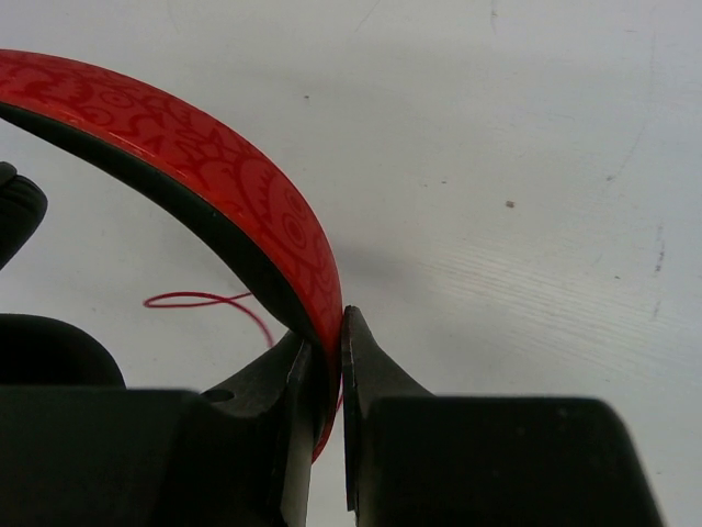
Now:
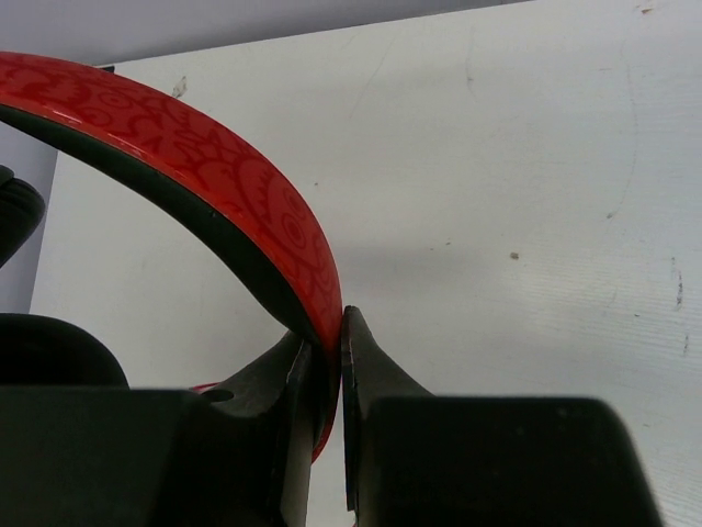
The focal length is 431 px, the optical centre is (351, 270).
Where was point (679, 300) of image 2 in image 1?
[658, 267]
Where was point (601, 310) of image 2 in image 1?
[585, 268]
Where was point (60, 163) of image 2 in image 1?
out of view
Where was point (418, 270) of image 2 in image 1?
[407, 206]
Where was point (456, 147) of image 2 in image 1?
[468, 84]
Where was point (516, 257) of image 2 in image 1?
[511, 207]
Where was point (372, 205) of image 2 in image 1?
[367, 130]
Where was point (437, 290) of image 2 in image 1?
[424, 229]
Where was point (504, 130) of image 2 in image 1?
[520, 74]
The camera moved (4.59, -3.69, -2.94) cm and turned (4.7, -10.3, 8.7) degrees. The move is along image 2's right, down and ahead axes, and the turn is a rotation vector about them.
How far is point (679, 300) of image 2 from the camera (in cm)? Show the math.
In image 1: (658, 267)
Lens distortion: small
Corrected for the turn = (658, 267) rotated by (-4.7, 10.3, -8.7) degrees = (790, 244)
Shift in x = 790 − 679 = 111 px
Pixels from centre = 790 − 351 = 439 px
Depth = (focal length × move right − pixels from centre × move ahead) ÷ shift = (431 × 4.59 − 439 × (-2.94)) ÷ 111 = (1978.29 − (-1290.66)) ÷ 111 = 3268.95 ÷ 111 = 29.4 cm
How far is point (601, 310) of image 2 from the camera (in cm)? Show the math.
In image 1: (585, 268)
Lens distortion: small
Corrected for the turn = (585, 268) rotated by (-4.7, 10.3, -8.7) degrees = (696, 259)
Shift in x = 696 − 601 = 95 px
Pixels from centre = 696 − 351 = 345 px
Depth = (focal length × move right − pixels from centre × move ahead) ÷ shift = (431 × 4.59 − 345 × (-2.94)) ÷ 95 = (1978.29 − (-1014.3)) ÷ 95 = 2992.59 ÷ 95 = 31.5 cm
